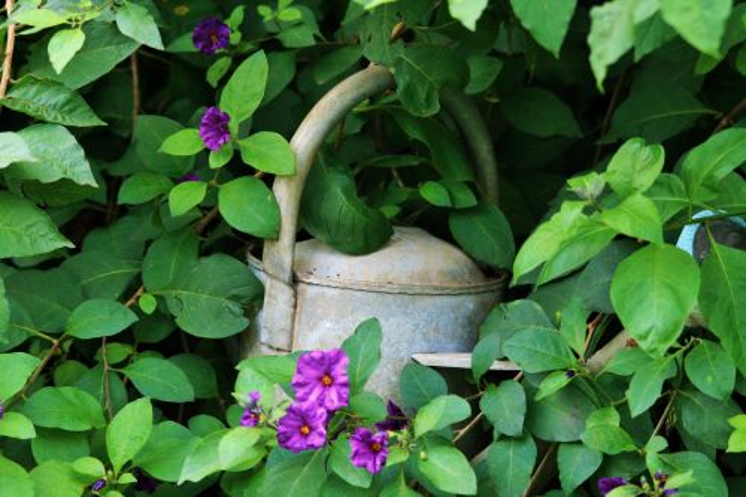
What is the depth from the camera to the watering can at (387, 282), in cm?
167.6
